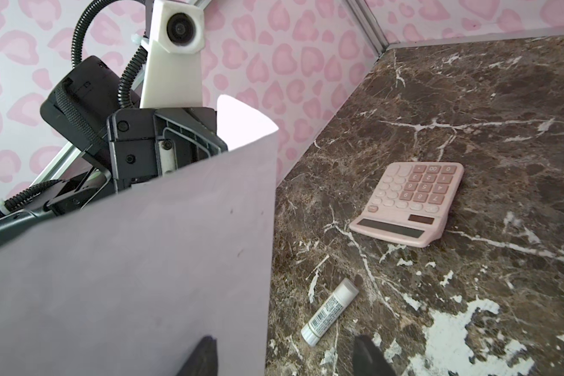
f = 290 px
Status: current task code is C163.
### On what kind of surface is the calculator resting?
On a dark marbled surface

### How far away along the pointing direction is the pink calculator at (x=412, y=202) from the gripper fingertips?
27.7 centimetres.

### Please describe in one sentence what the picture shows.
The picture shows a pink calculator and a small white tube on a dark marbled surface, with a pale sheet and part of a robotic device on the left in front of a wall patterned with pink hearts.

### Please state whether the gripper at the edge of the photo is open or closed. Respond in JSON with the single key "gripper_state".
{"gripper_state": "open"}

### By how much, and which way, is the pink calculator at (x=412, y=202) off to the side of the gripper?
18.7 centimetres right.

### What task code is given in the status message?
The task code given is C163.

